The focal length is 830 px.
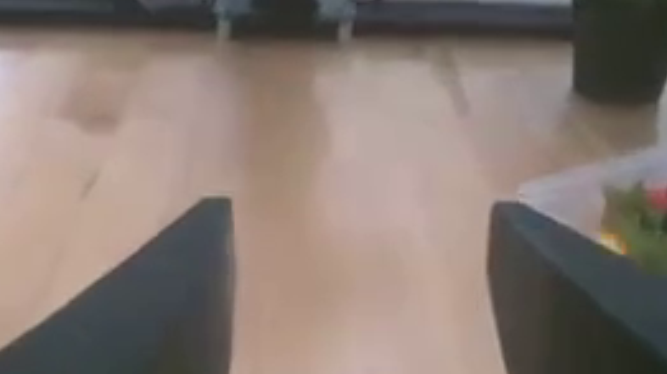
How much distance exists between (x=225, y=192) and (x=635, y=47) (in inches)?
12.66

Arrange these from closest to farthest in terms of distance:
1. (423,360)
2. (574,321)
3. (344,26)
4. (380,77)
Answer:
(574,321) < (423,360) < (380,77) < (344,26)

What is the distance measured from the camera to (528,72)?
689 mm

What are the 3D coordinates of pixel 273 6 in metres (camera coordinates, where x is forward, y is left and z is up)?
(0.730, 0.055, 0.164)

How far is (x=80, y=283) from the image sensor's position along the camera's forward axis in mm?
393

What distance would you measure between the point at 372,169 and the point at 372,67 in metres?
0.185

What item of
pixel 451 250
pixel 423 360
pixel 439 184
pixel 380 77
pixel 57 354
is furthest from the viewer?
pixel 380 77

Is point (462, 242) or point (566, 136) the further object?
point (566, 136)

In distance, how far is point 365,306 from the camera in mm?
396

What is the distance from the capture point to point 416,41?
741 millimetres

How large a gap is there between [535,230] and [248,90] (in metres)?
0.540

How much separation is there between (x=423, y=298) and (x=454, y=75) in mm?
313

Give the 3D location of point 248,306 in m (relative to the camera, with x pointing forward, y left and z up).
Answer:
(0.389, 0.041, -0.055)

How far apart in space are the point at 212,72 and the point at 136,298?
1.935 feet

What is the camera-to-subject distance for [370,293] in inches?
15.91

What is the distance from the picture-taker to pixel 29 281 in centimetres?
39.2

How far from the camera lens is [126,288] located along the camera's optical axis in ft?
0.257

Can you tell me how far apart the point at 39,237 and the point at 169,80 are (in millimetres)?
234

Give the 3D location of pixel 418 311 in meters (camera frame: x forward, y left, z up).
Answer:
(0.395, -0.039, -0.058)

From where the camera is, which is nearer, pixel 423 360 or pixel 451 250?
pixel 423 360

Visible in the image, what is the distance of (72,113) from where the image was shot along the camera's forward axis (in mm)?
568

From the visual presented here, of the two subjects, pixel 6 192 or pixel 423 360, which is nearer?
pixel 423 360

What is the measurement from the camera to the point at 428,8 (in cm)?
78.4
